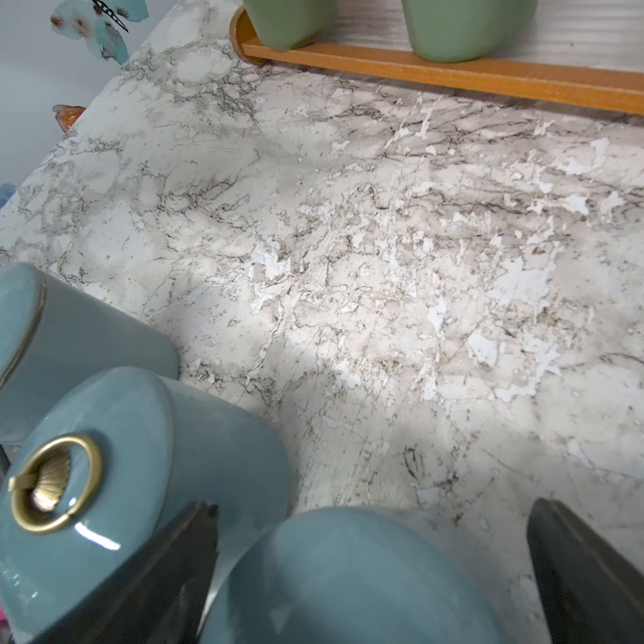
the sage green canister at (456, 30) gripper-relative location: Right 4.5 cm; up 13.3 cm; forward 18.5 cm.
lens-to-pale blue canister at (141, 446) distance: 10.9 cm.
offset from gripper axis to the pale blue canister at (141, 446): Left 7.2 cm; up 0.7 cm.
